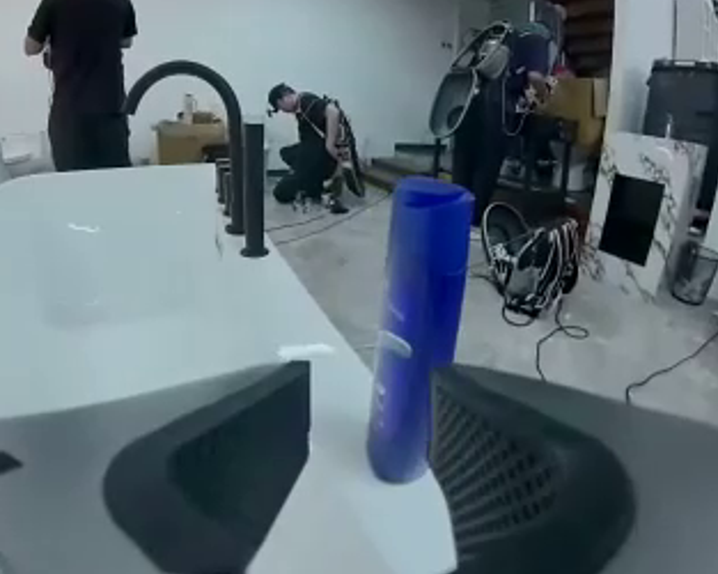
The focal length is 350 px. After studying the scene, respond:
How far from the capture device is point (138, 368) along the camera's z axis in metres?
0.945

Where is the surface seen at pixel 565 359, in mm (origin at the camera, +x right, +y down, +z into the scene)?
(764, 302, 1219)

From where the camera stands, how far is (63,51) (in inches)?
41.91

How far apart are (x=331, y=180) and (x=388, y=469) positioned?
276.2 centimetres

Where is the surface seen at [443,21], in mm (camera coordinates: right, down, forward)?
(1199, -3587, 3754)

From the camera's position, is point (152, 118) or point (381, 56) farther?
point (381, 56)

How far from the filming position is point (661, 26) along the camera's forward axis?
5.656 feet

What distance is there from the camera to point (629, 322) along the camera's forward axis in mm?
1385

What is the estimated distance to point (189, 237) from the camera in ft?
3.849

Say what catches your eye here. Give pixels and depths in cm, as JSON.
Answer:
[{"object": "blue bottle", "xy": [416, 327], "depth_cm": 16.2}]

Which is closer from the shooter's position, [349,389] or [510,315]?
[349,389]

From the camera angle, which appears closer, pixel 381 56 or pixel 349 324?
pixel 349 324

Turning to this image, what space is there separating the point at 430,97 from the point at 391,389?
16.158 feet

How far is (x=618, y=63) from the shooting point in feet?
5.587

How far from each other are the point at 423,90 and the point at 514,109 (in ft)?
9.142

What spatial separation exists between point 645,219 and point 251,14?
3899 mm

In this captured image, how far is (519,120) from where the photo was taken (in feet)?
6.138

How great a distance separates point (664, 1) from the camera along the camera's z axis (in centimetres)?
163.0
